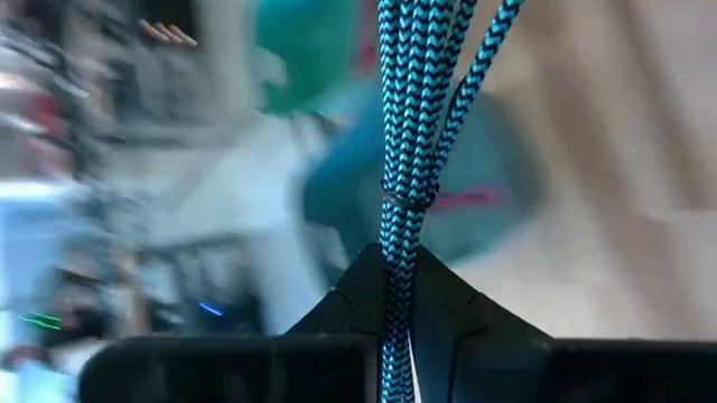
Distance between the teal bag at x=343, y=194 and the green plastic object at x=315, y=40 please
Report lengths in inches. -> 10 inches.
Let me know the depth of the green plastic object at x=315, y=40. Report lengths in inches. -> 23 inches.
